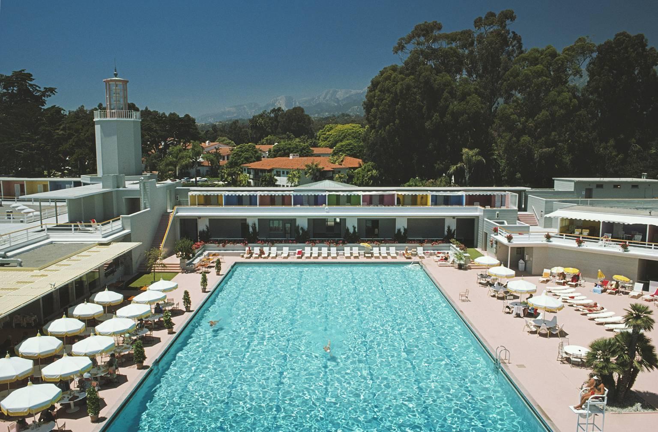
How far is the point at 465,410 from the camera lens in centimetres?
1580

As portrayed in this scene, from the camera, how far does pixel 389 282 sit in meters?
29.9

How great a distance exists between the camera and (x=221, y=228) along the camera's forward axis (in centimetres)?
3941

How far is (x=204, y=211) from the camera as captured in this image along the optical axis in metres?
37.0

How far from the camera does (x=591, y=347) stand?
50.3ft

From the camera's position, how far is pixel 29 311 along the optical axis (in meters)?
21.1

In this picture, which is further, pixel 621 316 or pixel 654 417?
pixel 621 316

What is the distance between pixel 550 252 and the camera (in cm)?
3025

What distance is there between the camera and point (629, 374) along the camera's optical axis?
14.9 meters

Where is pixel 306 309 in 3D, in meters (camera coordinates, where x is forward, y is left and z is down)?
(24.95, 1.14, 4.74)

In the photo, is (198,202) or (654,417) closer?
(654,417)

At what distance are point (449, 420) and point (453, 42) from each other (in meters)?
56.0

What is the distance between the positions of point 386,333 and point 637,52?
4601cm

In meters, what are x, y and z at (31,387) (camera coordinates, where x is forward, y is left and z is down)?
(13.54, 8.15, 4.70)

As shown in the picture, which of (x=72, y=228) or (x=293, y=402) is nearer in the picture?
(x=293, y=402)

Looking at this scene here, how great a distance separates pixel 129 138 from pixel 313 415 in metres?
28.2

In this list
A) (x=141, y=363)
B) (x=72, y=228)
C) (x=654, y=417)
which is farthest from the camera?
(x=72, y=228)

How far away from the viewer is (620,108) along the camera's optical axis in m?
51.6

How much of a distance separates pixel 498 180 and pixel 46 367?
51539 millimetres

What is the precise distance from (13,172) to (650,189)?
235ft

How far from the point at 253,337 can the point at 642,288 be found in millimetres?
21044

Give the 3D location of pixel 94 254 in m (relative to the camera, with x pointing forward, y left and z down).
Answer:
(24.11, 11.44, 1.86)

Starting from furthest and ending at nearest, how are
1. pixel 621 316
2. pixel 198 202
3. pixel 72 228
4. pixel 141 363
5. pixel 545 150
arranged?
pixel 545 150 → pixel 198 202 → pixel 72 228 → pixel 621 316 → pixel 141 363
